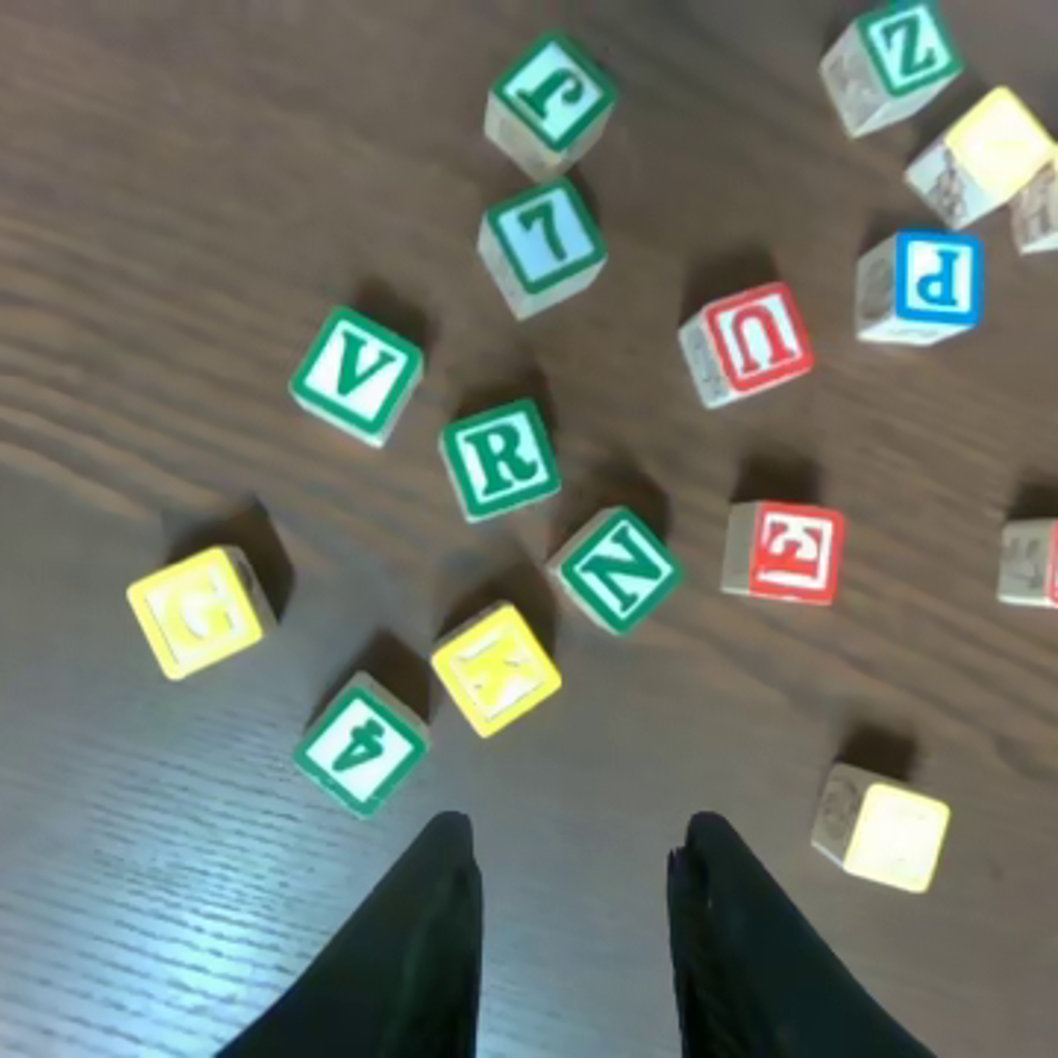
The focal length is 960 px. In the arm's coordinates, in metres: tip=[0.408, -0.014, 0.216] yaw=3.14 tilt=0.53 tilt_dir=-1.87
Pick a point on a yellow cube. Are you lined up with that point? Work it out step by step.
Yellow cube: at (492, 662)
Where the gripper would land: (453, 672)
Gap right in the picture: about 0.011 m
Gap up in the picture: about 0.003 m
Picture right, in the arm's axes = (cos(yaw), sin(yaw)) = (cos(3.14), sin(3.14)) = (-1.000, 0.002)
Picture up, in the arm's axes = (-sin(yaw), cos(yaw)) = (-0.002, -1.000)
Move = gap right * picture right + gap up * picture up = 0.011 * (-1.000, 0.002) + 0.003 * (-0.002, -1.000) = (-0.011, -0.003) m
Target = tip + move = (0.408, -0.014) + (-0.011, -0.003) = (0.397, -0.017) m
Length of the move = sqrt((-0.011)^2 + (-0.003)^2) = 0.011 m
Lined up (within 0.02 m)? 0.011 < 0.02, so yes
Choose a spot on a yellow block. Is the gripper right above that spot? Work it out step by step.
Yellow block: at (897, 839)
Where the gripper would land: (453, 672)
Gap right in the picture: about 0.143 m
Gap up in the picture: about -0.055 m
Picture right, in the arm's axes = (cos(yaw), sin(yaw)) = (cos(3.14), sin(3.14)) = (-1.000, 0.002)
Picture up, in the arm's axes = (-sin(yaw), cos(yaw)) = (-0.002, -1.000)
Move = gap right * picture right + gap up * picture up = 0.143 * (-1.000, 0.002) + (-0.055) * (-0.002, -1.000) = (-0.143, 0.055) m
Target = tip + move = (0.408, -0.014) + (-0.143, 0.055) = (0.265, 0.041) m
Length of the move = sqrt((-0.143)^2 + 0.055^2) = 0.153 m
Lined up (within 0.02 m)? 0.153 >= 0.02, so no
